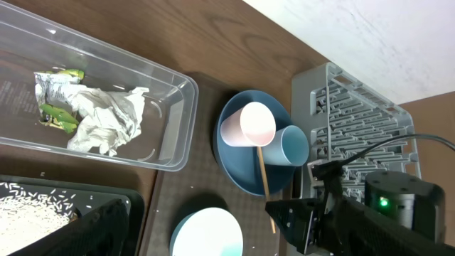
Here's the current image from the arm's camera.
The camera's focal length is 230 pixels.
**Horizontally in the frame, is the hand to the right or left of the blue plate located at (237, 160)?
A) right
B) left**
B)

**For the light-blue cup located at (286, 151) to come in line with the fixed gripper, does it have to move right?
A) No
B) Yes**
A)

